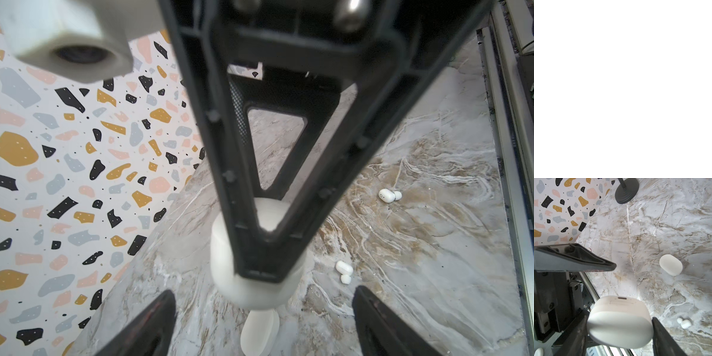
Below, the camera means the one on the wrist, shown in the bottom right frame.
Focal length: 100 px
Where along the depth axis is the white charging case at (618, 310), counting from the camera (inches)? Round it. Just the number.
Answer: 3
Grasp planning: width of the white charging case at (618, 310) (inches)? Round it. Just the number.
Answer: 2
